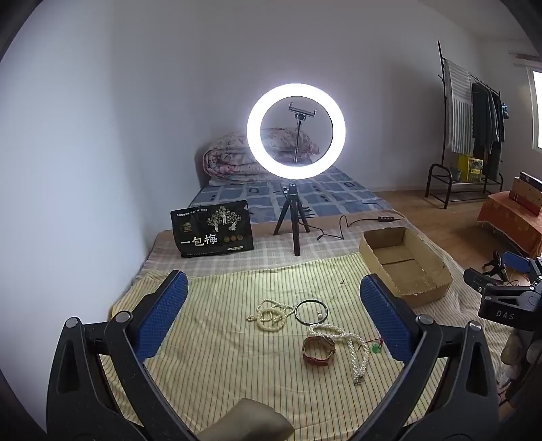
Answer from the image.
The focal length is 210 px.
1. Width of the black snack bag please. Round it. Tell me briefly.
The black snack bag measures 15 cm across.
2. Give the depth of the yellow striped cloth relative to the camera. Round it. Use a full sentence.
The estimated depth of the yellow striped cloth from the camera is 30 cm.
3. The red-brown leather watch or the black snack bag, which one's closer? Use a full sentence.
Checking the black snack bag against the red-brown leather watch, the one with less depth is the red-brown leather watch.
